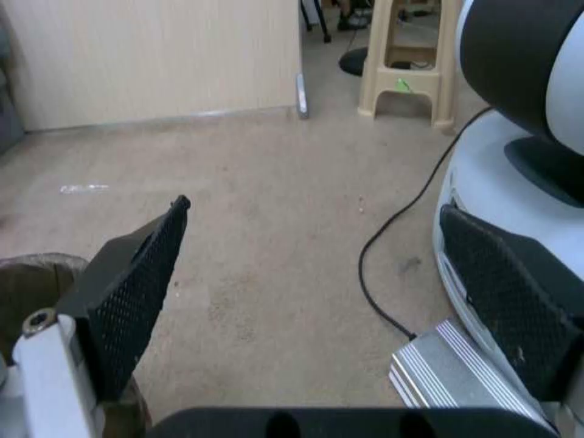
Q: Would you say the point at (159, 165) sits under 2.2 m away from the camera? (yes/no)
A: yes
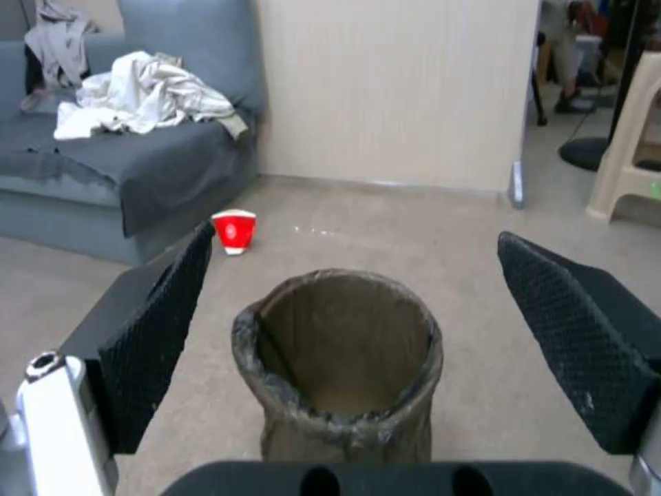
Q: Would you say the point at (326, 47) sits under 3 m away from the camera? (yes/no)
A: yes
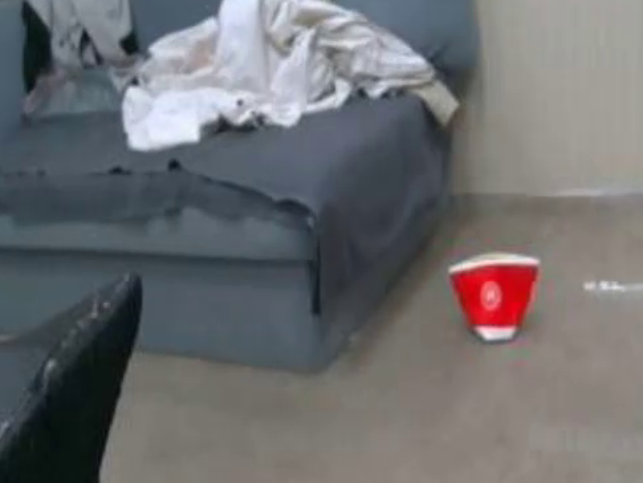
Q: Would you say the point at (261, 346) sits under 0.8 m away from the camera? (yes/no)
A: no
